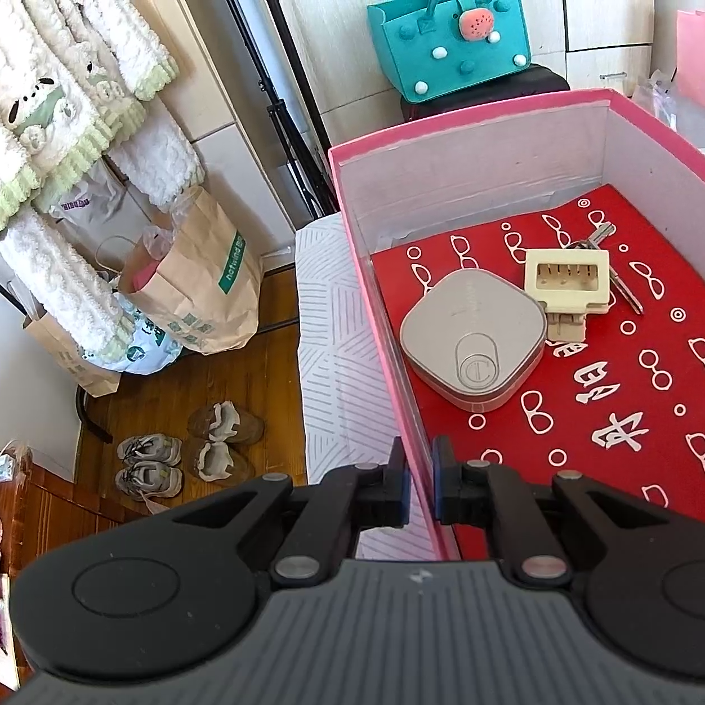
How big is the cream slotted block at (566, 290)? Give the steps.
Actual size ≈ 5.7 cm
Endpoints: (566, 248), (568, 342)
Size in the image = sqrt((568 - 566)^2 + (342 - 248)^2) = 94 px
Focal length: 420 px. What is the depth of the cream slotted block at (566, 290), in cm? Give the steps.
Distance from the camera = focal length * actual size / size in the image = 420 * 5.7 / 94 = 25.5 cm
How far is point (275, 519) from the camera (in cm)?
7.7
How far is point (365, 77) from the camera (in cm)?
82.7
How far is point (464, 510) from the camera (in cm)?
10.0
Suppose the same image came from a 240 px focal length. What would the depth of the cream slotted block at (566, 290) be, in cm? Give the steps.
Distance from the camera = focal length * actual size / size in the image = 240 * 5.7 / 94 = 14.6 cm
